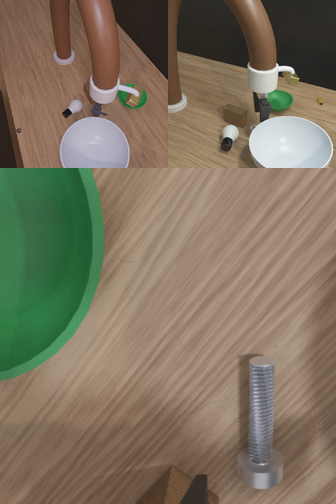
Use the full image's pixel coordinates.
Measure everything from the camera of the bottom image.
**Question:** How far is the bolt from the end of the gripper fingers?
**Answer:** roughly 3.8 cm

